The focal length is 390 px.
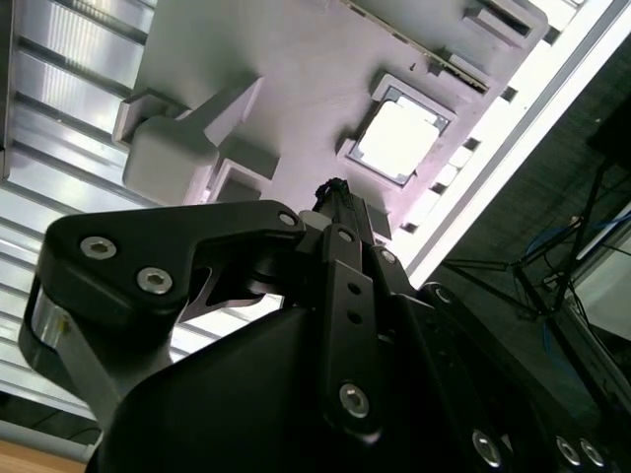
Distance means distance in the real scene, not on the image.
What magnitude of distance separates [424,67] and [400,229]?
0.13 meters

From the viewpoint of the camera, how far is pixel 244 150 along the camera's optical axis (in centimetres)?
27.1

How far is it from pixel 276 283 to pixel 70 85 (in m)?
0.26

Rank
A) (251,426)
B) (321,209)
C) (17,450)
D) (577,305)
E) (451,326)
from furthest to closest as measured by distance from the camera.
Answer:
(577,305) > (17,450) > (321,209) > (451,326) > (251,426)

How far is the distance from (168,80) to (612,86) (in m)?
1.19

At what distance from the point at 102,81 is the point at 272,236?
9.50 inches

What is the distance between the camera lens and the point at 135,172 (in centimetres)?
14.6

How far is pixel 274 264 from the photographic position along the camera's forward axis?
0.363 feet

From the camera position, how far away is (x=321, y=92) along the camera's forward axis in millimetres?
262

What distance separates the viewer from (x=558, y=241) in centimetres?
113.9

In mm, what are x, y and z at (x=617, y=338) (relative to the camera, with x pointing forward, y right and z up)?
(1381, 1086, -376)

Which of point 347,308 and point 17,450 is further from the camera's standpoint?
point 17,450

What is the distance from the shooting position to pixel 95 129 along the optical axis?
0.953 feet

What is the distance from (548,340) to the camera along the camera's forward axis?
4.878 feet

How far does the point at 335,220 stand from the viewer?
0.14m

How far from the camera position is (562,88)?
25.7 cm

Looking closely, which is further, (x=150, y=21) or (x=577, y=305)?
(x=577, y=305)

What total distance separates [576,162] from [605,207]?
194 mm

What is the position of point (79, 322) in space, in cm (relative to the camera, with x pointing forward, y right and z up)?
(7.1, -4.3, -1.7)

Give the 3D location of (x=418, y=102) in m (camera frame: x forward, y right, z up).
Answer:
(0.251, 0.067, 0.084)

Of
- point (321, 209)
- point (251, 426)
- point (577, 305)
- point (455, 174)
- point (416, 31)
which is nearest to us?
point (251, 426)

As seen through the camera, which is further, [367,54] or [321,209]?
[367,54]

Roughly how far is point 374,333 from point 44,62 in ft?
1.00
